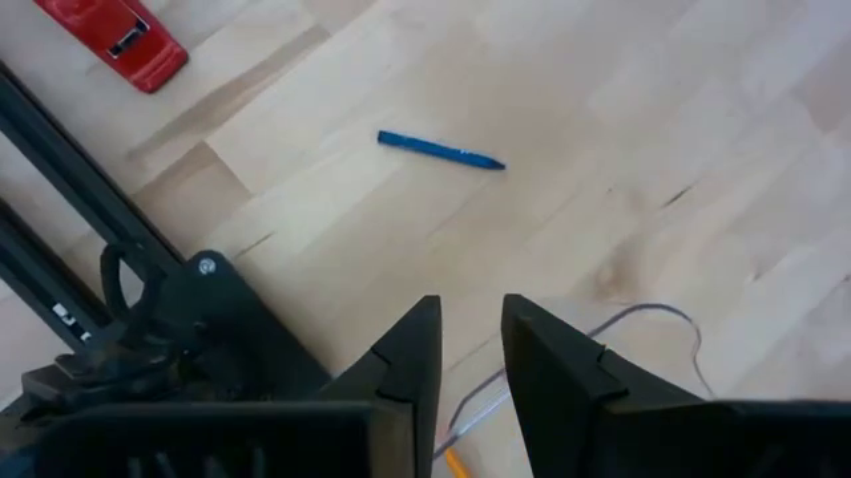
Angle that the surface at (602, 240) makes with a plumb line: 90 deg
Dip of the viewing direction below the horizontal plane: 84 deg
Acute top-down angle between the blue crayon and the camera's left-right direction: 13 deg
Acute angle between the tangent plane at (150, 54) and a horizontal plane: 26 deg
